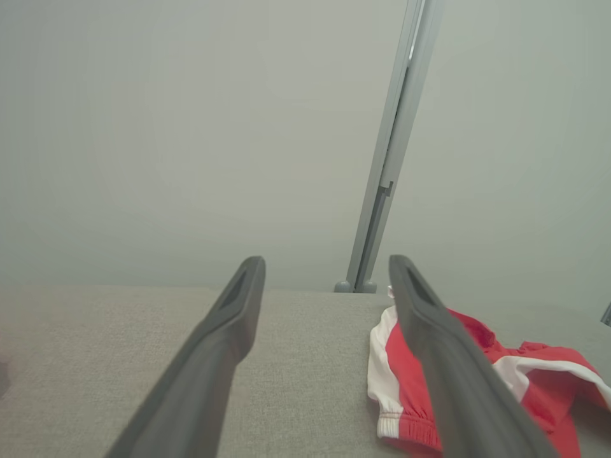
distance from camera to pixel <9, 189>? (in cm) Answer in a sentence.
Pixel <9, 189> lies at roughly 56.9 centimeters from the camera.
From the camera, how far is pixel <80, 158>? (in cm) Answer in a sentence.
Pixel <80, 158> sits 57.5 centimeters from the camera.
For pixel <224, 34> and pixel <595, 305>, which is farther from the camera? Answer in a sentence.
Comparing pixel <224, 34> with pixel <595, 305>, the object at greater depth is pixel <595, 305>.
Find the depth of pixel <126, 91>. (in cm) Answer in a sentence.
The distance from the camera to pixel <126, 91> is 55.3 centimeters.
